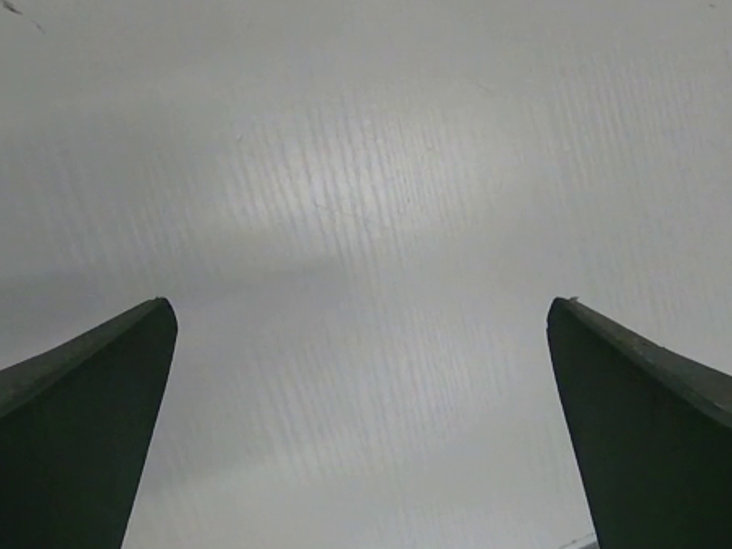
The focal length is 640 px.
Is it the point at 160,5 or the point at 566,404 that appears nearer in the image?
the point at 566,404

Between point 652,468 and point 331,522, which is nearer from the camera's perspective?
point 652,468

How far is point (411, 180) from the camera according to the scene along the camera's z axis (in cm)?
25.7

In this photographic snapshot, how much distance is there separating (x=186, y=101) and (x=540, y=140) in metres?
0.146

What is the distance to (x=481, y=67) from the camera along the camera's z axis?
26.0 centimetres

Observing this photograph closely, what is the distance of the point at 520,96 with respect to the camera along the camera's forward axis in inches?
10.46

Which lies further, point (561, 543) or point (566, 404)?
point (561, 543)

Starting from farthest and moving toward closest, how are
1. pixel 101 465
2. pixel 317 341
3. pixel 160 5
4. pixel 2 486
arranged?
pixel 317 341, pixel 160 5, pixel 101 465, pixel 2 486

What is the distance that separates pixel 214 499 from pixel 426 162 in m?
0.158

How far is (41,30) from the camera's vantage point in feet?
0.703

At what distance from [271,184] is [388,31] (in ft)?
0.253

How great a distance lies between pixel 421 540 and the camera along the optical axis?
27.8 cm

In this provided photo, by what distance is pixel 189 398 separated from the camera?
24.4cm

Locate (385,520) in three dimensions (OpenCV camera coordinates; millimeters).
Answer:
(7, 104, 272)

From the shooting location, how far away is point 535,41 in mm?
265

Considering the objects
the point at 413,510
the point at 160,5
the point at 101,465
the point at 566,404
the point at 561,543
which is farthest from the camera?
the point at 561,543

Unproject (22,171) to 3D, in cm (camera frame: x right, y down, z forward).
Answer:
(-12.2, -3.6, 21.8)

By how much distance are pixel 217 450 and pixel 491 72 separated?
0.189 metres

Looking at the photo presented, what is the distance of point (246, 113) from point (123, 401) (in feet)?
0.474

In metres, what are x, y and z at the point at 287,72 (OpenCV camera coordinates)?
(-0.031, -0.077, 0.239)

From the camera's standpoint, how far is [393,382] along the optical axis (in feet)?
0.870

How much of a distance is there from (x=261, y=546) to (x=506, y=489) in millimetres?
108

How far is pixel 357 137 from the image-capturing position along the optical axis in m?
0.249
